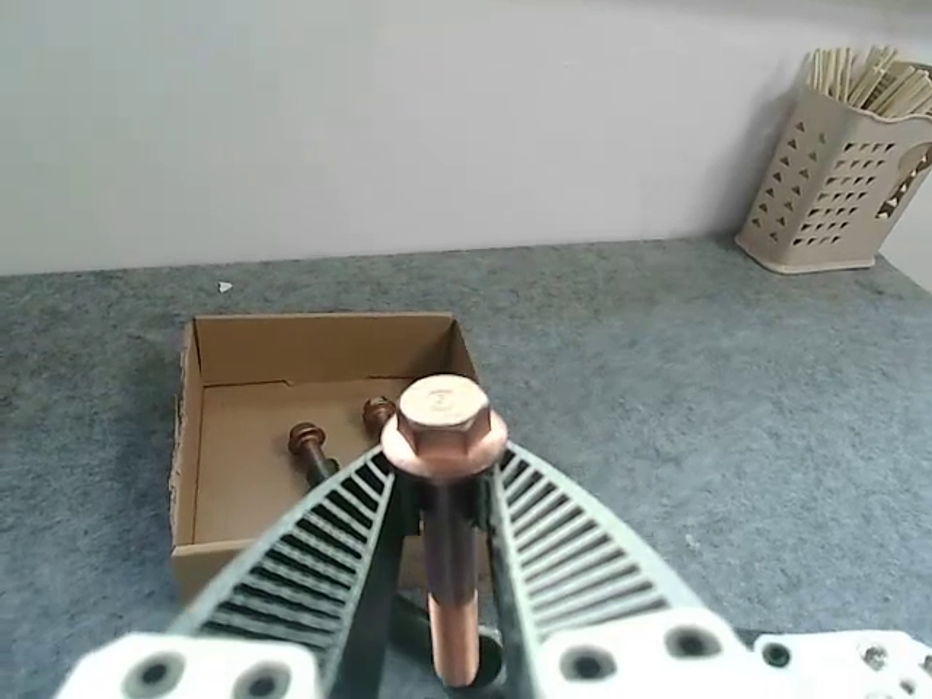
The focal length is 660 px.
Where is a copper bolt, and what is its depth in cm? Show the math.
Location: (380, 408)
Edges: (366, 429), (386, 397)
Size in the image = √((386 − 366)² + (429 − 397)²) = 38 px
True size ≈ 2.2 cm
Depth = focal length × true size ÷ size in the image = 660 × 2.2 ÷ 38 = 38.2 cm
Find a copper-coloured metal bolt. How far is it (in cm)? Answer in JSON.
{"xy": [444, 436], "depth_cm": 11.5}
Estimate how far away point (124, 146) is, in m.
0.42
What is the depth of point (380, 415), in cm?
38.2
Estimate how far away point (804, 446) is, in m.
0.45
